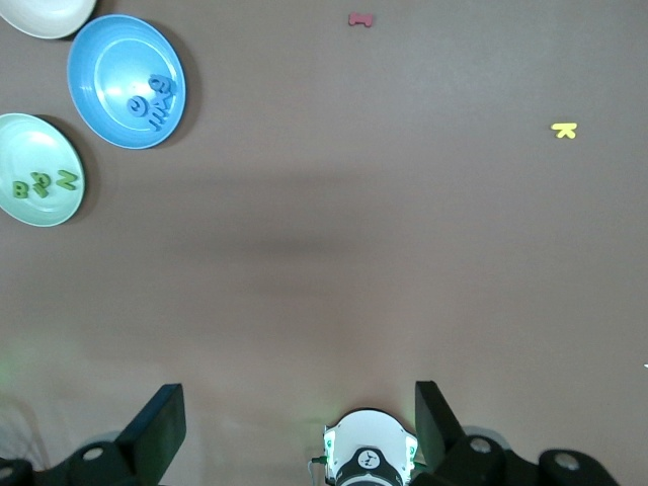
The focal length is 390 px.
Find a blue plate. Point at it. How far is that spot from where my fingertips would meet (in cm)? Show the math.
Where the fingertips would meet: pixel (300, 387), depth ≈ 16.4 cm
Blue plate: pixel (125, 70), depth ≈ 63.3 cm
Forward = object depth − fingertip depth = 63.3 − 16.4 = 46.9 cm
Right of the fingertips ≈ -31.7 cm
Down from the fingertips ≈ -34.4 cm
Total distance = √(forward² + right² + down²) = √(46.9² + (-31.7)² + (-34.4)²) = 66.2 cm
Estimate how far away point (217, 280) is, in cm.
73.5
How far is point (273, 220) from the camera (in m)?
0.682
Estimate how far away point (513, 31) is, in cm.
54.6
